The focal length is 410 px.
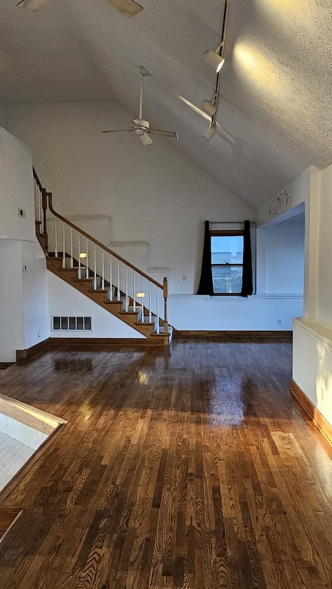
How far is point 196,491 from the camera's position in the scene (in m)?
2.73

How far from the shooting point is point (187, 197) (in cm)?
885

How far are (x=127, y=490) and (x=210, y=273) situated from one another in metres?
6.35

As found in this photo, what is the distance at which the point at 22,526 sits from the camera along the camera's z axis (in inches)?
94.2

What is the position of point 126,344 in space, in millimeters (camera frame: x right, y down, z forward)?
(-722, 927, 7638)

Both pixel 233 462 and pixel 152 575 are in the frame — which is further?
pixel 233 462

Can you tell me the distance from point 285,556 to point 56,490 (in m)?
1.49

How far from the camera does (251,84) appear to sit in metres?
3.65

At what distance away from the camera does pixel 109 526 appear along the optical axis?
2379 millimetres

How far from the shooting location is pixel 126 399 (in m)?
4.64

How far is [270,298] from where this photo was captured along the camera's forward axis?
27.8 feet

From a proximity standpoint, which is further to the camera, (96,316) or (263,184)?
(96,316)

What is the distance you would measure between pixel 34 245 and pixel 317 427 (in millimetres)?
5457

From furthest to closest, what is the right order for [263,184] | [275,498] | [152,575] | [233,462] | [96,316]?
[96,316] → [263,184] → [233,462] → [275,498] → [152,575]

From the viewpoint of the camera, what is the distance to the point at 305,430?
375cm

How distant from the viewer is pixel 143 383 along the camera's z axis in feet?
17.4

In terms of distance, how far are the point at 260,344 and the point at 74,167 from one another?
17.6ft

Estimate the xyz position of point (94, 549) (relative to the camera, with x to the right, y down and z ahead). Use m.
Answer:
(-0.38, 1.34, 2.19)

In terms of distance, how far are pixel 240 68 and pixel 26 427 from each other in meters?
4.13

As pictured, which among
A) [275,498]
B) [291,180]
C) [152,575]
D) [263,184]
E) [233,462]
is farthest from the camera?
[263,184]

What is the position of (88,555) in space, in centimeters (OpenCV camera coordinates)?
(-40, 134, 214)

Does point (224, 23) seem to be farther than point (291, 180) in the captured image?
No

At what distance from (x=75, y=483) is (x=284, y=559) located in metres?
1.43
